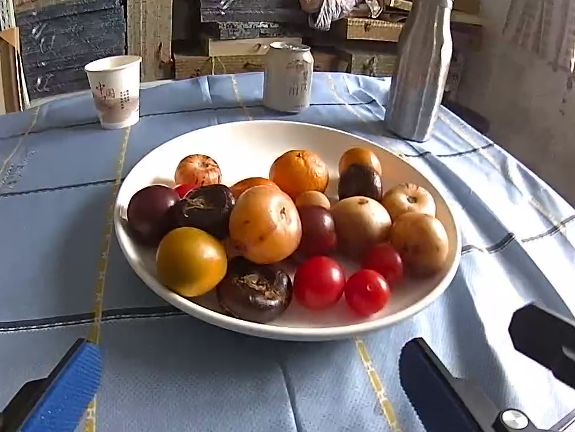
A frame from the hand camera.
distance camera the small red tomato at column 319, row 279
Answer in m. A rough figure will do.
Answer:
~0.20 m
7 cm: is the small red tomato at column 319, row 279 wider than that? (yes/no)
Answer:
no
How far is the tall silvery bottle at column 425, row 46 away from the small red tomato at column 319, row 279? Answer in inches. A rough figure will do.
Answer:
~14 in
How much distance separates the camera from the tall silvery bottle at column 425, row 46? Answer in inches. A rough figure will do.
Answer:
~14 in
